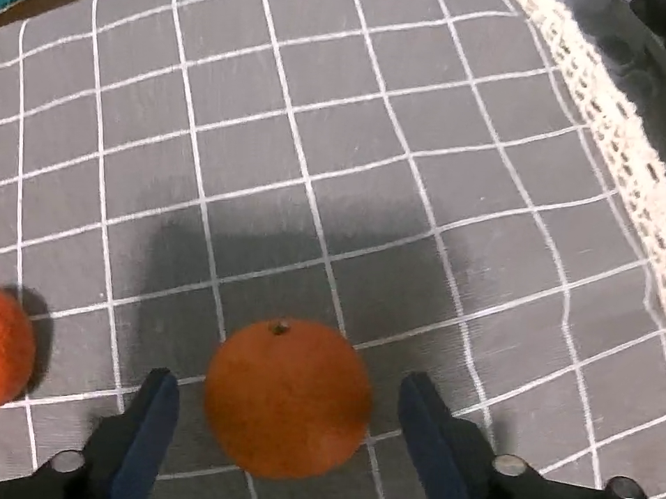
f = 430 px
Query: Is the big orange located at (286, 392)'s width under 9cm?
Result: yes
